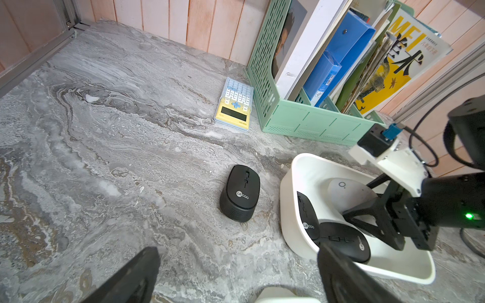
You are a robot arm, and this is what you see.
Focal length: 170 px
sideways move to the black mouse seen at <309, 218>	11.2 cm right.
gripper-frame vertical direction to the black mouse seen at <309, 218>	Down.
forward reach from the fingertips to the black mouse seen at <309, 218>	13.4 cm.
